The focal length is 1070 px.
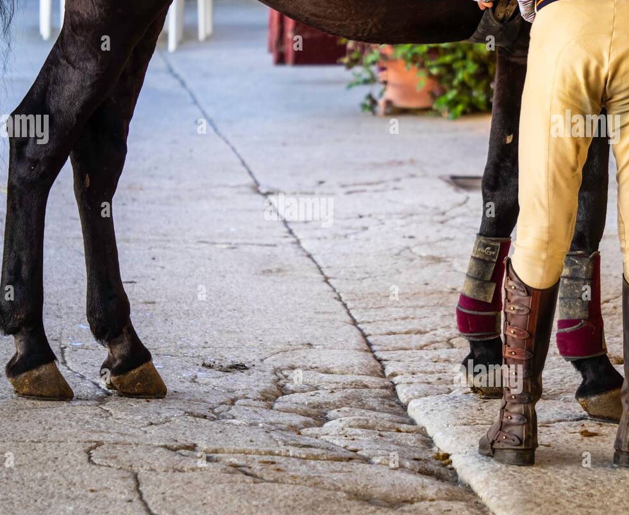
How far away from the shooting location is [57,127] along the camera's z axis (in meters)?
2.83

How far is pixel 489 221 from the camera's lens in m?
3.11

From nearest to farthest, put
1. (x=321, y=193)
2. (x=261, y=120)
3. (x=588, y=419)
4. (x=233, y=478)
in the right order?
1. (x=233, y=478)
2. (x=588, y=419)
3. (x=321, y=193)
4. (x=261, y=120)

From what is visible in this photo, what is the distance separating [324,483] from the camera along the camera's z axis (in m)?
2.42

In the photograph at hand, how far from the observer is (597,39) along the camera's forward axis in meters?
2.26

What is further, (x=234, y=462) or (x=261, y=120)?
(x=261, y=120)

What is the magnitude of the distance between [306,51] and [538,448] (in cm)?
878

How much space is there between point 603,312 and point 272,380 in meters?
1.35

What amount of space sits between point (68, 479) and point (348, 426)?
833mm

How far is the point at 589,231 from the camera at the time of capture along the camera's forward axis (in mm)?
2887

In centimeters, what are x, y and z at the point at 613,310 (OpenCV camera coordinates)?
(110, 19, 395)

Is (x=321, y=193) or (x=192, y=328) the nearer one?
(x=192, y=328)

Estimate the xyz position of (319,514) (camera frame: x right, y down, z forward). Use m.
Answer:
(0.01, 0.53, 2.23)

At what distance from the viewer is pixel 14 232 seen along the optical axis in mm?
2871

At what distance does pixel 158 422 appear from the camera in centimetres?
279

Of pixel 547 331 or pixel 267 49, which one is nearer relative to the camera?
pixel 547 331

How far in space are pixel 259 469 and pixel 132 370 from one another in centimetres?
68

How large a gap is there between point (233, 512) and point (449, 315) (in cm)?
191

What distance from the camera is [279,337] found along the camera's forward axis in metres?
3.69

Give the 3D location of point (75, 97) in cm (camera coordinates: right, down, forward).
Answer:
(-63, -42, 279)

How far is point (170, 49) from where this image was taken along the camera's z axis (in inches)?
466

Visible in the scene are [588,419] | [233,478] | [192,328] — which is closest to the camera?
[233,478]

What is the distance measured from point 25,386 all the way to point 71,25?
977mm
